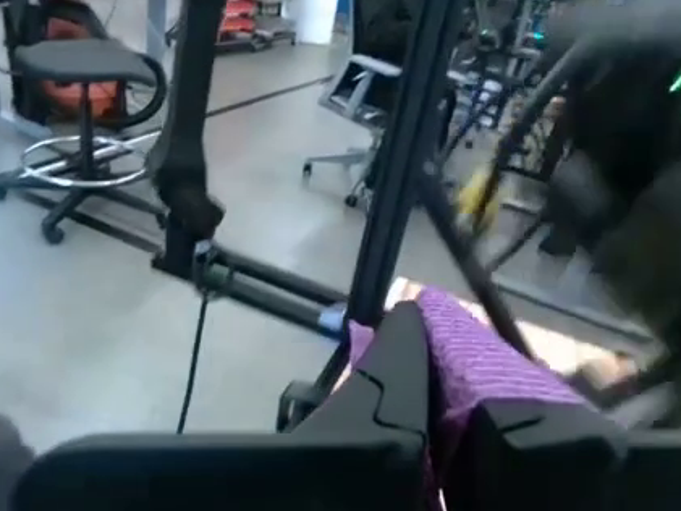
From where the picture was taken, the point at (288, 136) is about 326.5 centimetres away.
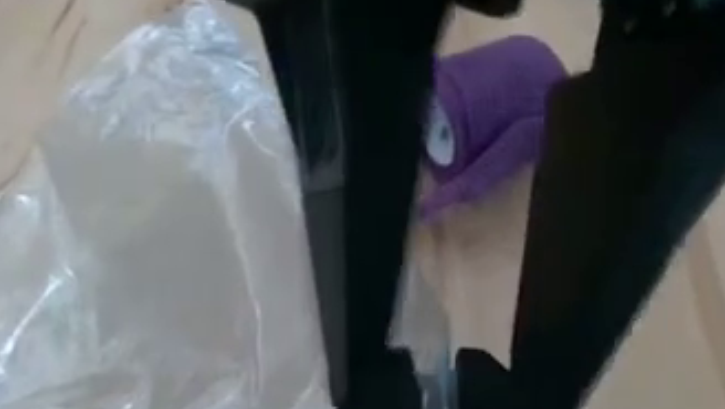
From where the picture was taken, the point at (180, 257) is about 25.3 centimetres away.
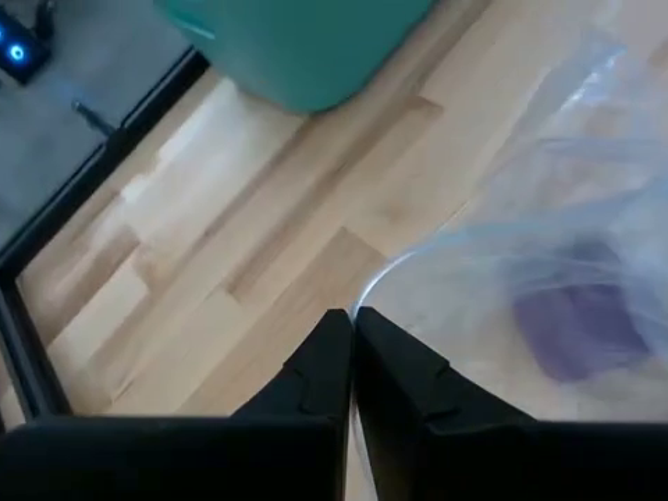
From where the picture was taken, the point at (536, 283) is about 22.4 centimetres away.
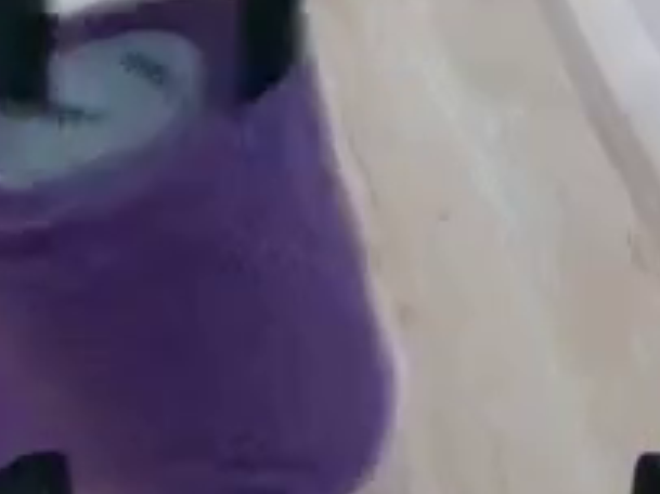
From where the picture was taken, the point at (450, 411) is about 24.9 centimetres away.
